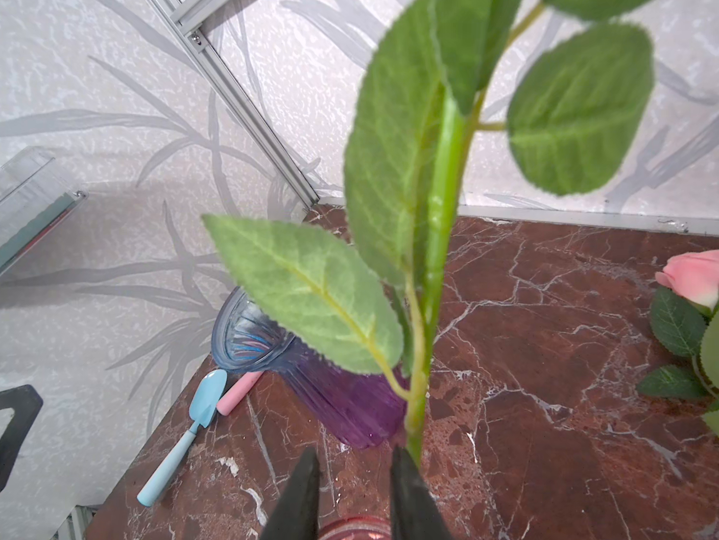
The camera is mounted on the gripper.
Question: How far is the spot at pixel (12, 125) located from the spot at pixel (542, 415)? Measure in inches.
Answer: roughly 29.7 in

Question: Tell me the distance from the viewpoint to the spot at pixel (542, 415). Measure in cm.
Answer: roughly 32.9 cm

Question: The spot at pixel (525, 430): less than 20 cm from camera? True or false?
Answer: false

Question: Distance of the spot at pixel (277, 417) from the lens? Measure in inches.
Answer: roughly 18.8 in

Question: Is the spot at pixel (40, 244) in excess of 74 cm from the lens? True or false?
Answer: false

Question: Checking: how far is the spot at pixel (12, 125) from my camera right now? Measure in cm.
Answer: roughly 45.3 cm

